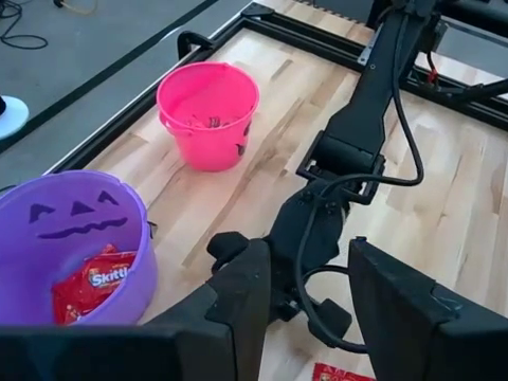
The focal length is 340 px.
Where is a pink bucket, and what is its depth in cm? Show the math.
Location: (206, 94)
Opposite edges: (207, 62), (207, 170)
Size in the image = 170 - 62 = 108 px
Physical size ~ 16.8 cm
Distance from the camera = focal length * physical size / size in the image = 340 * 16.8 / 108 = 52.9 cm
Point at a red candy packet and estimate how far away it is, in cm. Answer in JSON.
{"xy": [84, 290], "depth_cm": 41.2}
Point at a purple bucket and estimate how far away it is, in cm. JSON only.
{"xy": [72, 212], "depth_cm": 41.7}
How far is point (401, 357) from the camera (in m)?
0.070
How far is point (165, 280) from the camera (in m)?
0.453
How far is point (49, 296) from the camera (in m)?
0.413
